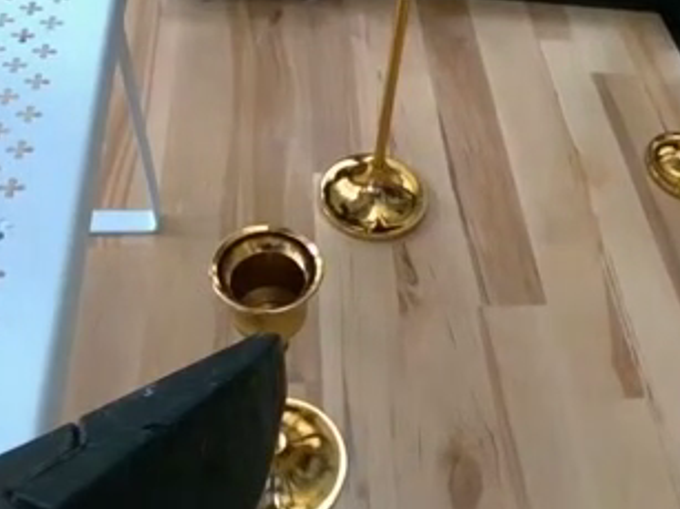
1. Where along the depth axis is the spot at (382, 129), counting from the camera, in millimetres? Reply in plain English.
The z-distance from the camera to the spot at (382, 129) is 418 millimetres.
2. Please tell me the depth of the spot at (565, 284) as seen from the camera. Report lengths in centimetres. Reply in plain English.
The distance from the camera to the spot at (565, 284) is 42.8 centimetres.
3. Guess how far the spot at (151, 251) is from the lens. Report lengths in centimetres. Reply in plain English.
The spot at (151, 251) has a depth from the camera of 42.5 centimetres.
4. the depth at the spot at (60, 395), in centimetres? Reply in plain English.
From the viewpoint of this photo, the spot at (60, 395) is 21.5 centimetres away.
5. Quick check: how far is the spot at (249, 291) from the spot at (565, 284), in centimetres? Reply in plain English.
A string stretched from the spot at (249, 291) to the spot at (565, 284) would measure 25.4 centimetres.
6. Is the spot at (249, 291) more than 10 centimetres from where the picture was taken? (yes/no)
yes
